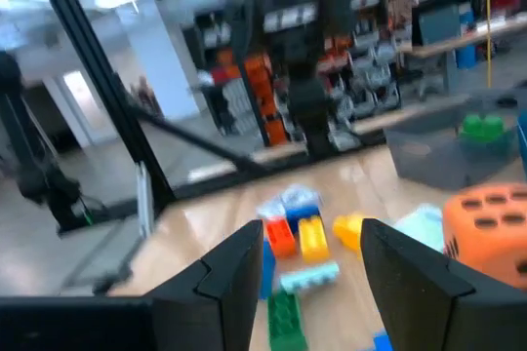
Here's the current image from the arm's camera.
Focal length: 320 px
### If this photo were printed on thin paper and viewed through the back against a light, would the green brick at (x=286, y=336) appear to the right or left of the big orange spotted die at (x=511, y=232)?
right

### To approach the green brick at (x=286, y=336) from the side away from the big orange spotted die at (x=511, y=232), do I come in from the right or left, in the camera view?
left

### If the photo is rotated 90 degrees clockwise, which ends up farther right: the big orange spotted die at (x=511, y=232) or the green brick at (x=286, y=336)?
the big orange spotted die

